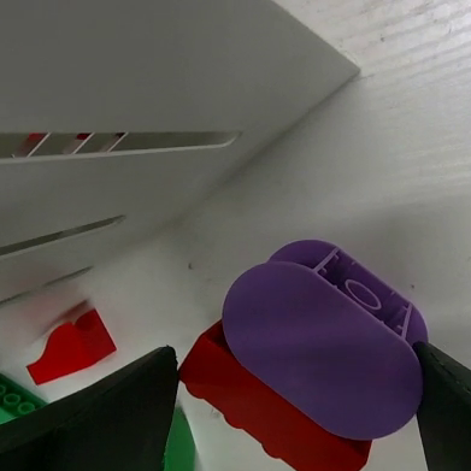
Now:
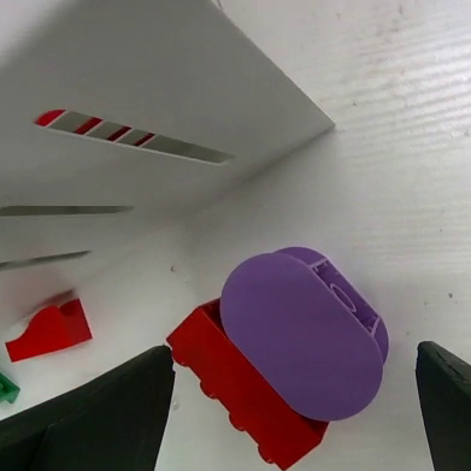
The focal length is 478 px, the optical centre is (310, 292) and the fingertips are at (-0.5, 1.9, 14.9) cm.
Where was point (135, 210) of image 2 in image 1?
[129, 217]
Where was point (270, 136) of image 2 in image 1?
[280, 99]
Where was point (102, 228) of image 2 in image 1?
[99, 243]
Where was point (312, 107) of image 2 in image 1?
[329, 52]
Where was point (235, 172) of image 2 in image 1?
[246, 148]
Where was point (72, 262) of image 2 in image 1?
[77, 279]
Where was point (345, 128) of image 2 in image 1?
[373, 72]
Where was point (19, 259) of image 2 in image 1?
[19, 292]
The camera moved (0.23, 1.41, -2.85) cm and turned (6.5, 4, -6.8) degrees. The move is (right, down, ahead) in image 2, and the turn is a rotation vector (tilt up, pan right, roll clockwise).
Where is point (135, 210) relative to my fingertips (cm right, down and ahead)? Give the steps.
In image 1: (129, 217)
Lens distortion: small
Corrected for the turn = (129, 217) rotated by (-6.5, -4, 6.8) degrees = (100, 247)
Shift in y = 247 − 210 = 37 px
Pixels from centre = 247 − 292 = -45 px
Depth = (focal length × move down − pixels from centre × move ahead) / shift = (478 × 1.41 − (-45) × (-2.85)) / 37 = (673.98 − 128.25) / 37 = 545.73 / 37 = 14.7 cm
Right of the camera = (x − centre x) × depth / focal length = (135 − 310) × 14.7 / 478 = -5.4 cm
Down from the camera = (y − centre y) × depth / focal length = (210 − 292) × 14.7 / 478 = -2.5 cm
Offset = (right, down, depth) − fingertips = (-5.4, -2.5, 14.7) − (-0.5, 1.9, 14.9) = (-4.9, -4.4, -0.2) cm
Would closing now pinch that exact spot? no
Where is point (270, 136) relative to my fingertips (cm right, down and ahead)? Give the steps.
In image 1: (280, 99)
Lens distortion: small
Corrected for the turn = (280, 99) rotated by (-6.5, -4, 6.8) degrees = (267, 155)
Shift in y = 155 − 136 = 19 px
Pixels from centre = 155 − 292 = -137 px
Depth = (focal length × move down − pixels from centre × move ahead) / shift = (478 × 1.41 − (-137) × (-2.85)) / 19 = (673.98 − 390.45) / 19 = 283.53 / 19 = 14.9 cm
Right of the camera = (x − centre x) × depth / focal length = (270 − 310) × 14.9 / 478 = -1.2 cm
Down from the camera = (y − centre y) × depth / focal length = (136 − 292) × 14.9 / 478 = -4.9 cm
Offset = (right, down, depth) − fingertips = (-1.2, -4.9, 14.9) − (-0.5, 1.9, 14.9) = (-0.7, -6.8, 0.0) cm
Would closing now pinch that exact spot? no
